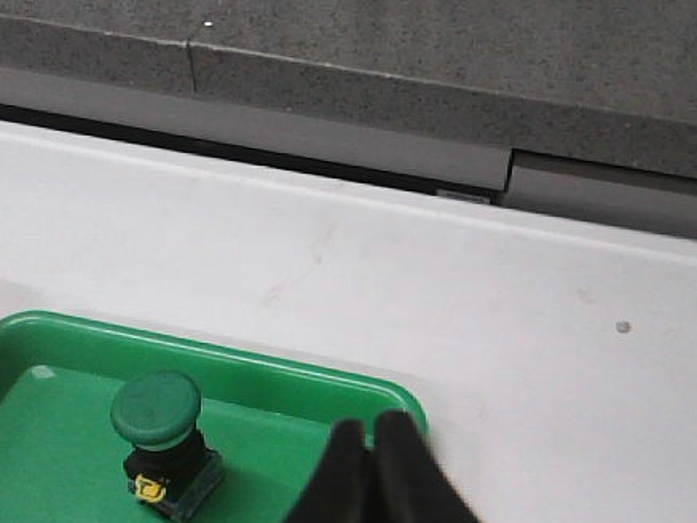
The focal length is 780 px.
In normalised coordinates running from -1 at the right edge to +1 at the left edge, is the green button @ (155, 408)'s horizontal coordinate positive or negative?
Positive.
Imagine arms parked at each side of the frame. Which arm, left or right, would need to stretch more to reach the green button @ (155, 408)?
Right.
